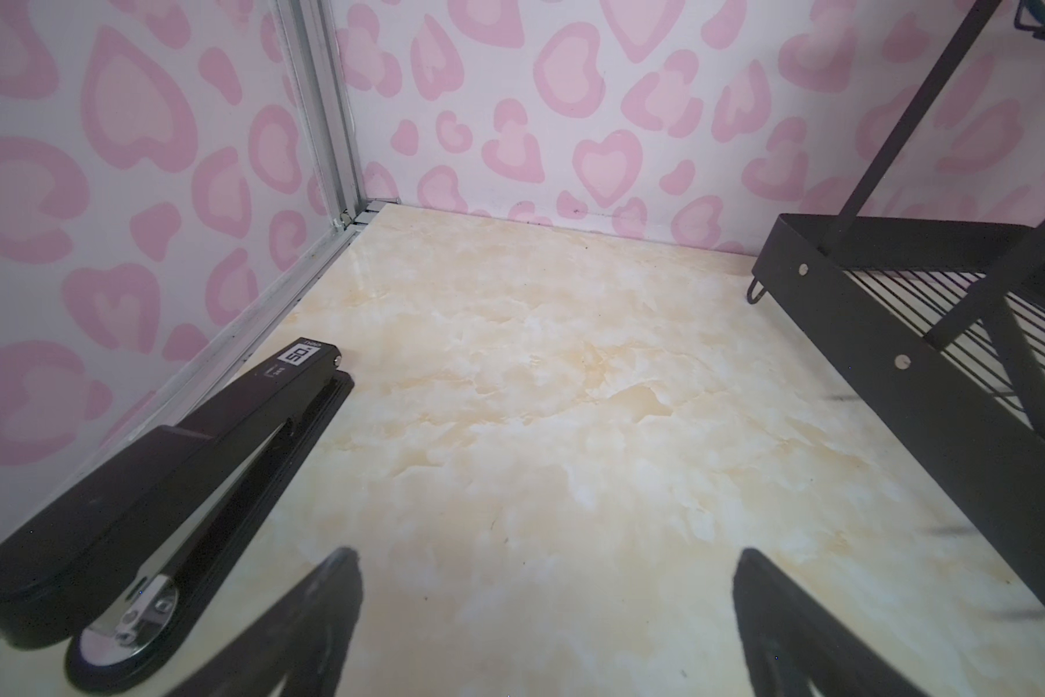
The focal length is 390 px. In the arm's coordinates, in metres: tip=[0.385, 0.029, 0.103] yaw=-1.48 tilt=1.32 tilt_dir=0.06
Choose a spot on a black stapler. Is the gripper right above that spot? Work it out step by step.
Black stapler: at (118, 564)
Spot straight below the gripper: (515, 676)
Gap right in the image ~ -0.135 m
Gap up in the image ~ 0.017 m
Image right, in the arm's axes = (cos(yaw), sin(yaw)) = (cos(-1.48), sin(-1.48)) = (0.091, -0.996)
Image up, in the arm's axes = (-sin(yaw), cos(yaw)) = (0.996, 0.091)
Move = gap right * image right + gap up * image up = -0.135 * (0.091, -0.996) + 0.017 * (0.996, 0.091) = (0.005, 0.136) m
Target = tip + move = (0.385, 0.029) + (0.005, 0.136) = (0.390, 0.165) m
Distance to move = sqrt(0.005**2 + 0.136**2) = 0.136 m
Lined up (within 0.02 m)? 0.136 >= 0.02, so no
